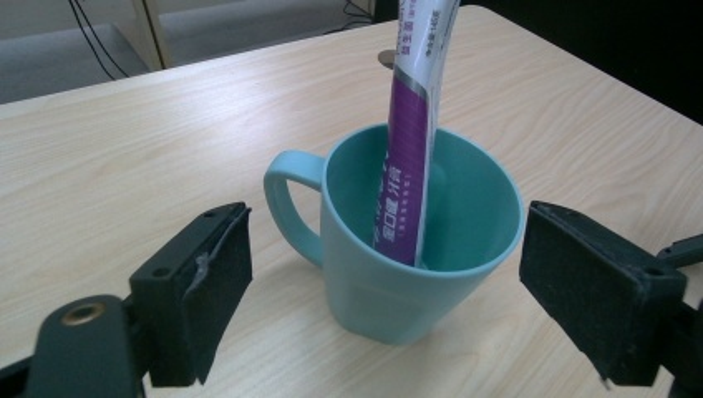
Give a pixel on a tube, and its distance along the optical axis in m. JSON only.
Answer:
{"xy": [410, 141], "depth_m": 0.150}

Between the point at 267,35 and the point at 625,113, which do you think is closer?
the point at 625,113

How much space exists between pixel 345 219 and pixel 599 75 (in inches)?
18.12

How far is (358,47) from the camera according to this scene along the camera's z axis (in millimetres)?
429

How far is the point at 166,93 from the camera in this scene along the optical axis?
1.077 feet

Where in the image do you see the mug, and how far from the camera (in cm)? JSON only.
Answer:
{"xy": [390, 281], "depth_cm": 13.7}

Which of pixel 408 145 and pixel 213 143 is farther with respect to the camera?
pixel 213 143

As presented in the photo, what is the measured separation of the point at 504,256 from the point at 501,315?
11.6 cm

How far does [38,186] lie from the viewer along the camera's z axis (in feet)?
0.810

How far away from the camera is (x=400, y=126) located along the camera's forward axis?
0.489 ft

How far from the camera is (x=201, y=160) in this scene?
0.929ft

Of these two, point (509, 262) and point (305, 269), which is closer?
point (305, 269)

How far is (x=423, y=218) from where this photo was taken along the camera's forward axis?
0.559 feet

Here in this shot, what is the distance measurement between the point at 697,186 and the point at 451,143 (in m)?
0.327

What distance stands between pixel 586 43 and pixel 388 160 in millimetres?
1194

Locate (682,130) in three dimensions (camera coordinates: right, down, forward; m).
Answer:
(0.379, -0.079, 0.409)

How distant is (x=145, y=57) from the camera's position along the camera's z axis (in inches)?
55.09

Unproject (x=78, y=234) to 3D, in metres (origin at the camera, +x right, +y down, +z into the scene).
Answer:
(-0.175, 0.023, 0.228)

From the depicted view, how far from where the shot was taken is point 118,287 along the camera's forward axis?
0.690 ft
